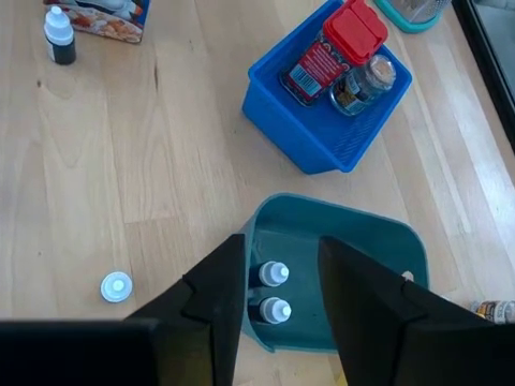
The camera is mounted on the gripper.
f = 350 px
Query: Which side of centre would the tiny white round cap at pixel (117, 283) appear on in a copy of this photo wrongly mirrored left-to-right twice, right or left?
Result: left
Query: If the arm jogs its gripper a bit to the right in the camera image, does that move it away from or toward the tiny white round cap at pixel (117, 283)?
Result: away from
